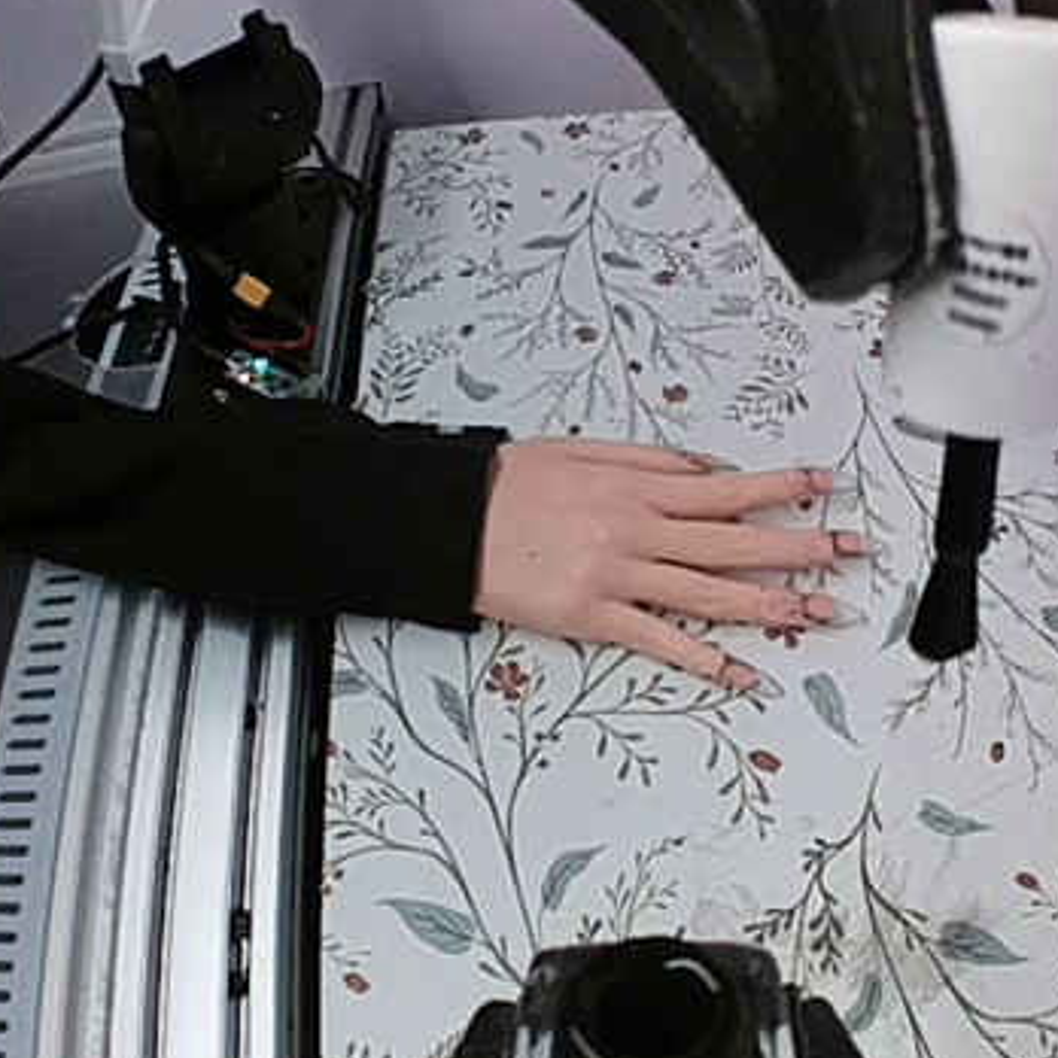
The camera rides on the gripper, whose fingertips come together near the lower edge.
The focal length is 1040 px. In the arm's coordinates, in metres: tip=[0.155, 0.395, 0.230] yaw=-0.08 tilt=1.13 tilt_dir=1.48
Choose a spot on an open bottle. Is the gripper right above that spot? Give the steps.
Open bottle: pixel (655, 1007)
Going straight down, the gripper lands at: (654, 1043)
Error right in the image ~ -0.001 m
Error up in the image ~ 0.000 m
Image right, in the arm's axes = (cos(yaw), sin(yaw)) = (cos(-0.08), sin(-0.08)) = (0.997, -0.080)
Image up, in the arm's axes = (-sin(yaw), cos(yaw)) = (0.080, 0.997)
Move = error right * image right + error up * image up = -0.001 * (0.997, -0.080) + 0.000 * (0.080, 0.997) = (-0.001, 0.000) m
Goal = tip + move = (0.155, 0.395) + (-0.001, 0.000) = (0.154, 0.395) m
Length of the move = sqrt((-0.001)**2 + 0.000**2) = 0.001 m
Lined up (within 0.02 m)? 0.001 < 0.02, so yes
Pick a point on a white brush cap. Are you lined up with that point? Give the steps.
White brush cap: pixel (1010, 186)
Going straight down, the gripper lands at: (654, 1043)
Error right in the image ~ 0.024 m
Error up in the image ~ 0.039 m
Image right, in the arm's axes = (cos(yaw), sin(yaw)) = (cos(-0.08), sin(-0.08)) = (0.997, -0.080)
Image up, in the arm's axes = (-sin(yaw), cos(yaw)) = (0.080, 0.997)
Move = error right * image right + error up * image up = 0.024 * (0.997, -0.080) + 0.039 * (0.080, 0.997) = (0.027, 0.037) m
Goal = tip + move = (0.155, 0.395) + (0.027, 0.037) = (0.182, 0.432) m
Length of the move = sqrt(0.027**2 + 0.037**2) = 0.046 m
Lined up (within 0.02 m)? 0.046 >= 0.02, so no
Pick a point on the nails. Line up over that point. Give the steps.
Nails: pixel (846, 545)
Going straight down, the gripper lands at: (654, 1043)
Error right in the image ~ 0.079 m
Error up in the image ~ 0.217 m
Image right, in the arm's axes = (cos(yaw), sin(yaw)) = (cos(-0.08), sin(-0.08)) = (0.997, -0.080)
Image up, in the arm's axes = (-sin(yaw), cos(yaw)) = (0.080, 0.997)
Move = error right * image right + error up * image up = 0.079 * (0.997, -0.080) + 0.217 * (0.080, 0.997) = (0.096, 0.210) m
Goal = tip + move = (0.155, 0.395) + (0.096, 0.210) = (0.251, 0.605) m
Length of the move = sqrt(0.096**2 + 0.210**2) = 0.231 m
Already lined up (within 0.02 m)? 0.231 >= 0.02, so no
